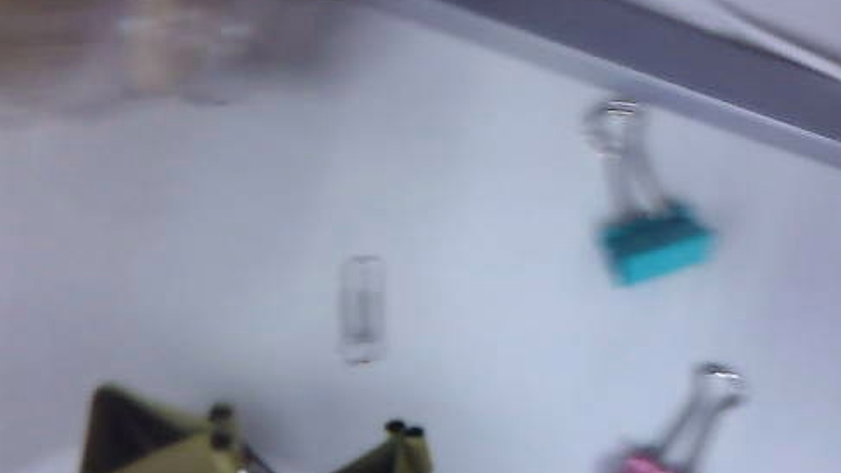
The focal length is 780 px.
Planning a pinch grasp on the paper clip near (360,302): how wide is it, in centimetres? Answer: Maybe 1.2 centimetres.
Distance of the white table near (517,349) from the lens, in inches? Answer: Roughly 8.5 inches.
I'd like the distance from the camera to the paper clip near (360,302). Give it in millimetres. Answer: Close to 209 millimetres.
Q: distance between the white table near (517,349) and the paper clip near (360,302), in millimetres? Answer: 44 millimetres or so.
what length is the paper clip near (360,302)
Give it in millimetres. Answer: I'd guess 28 millimetres.
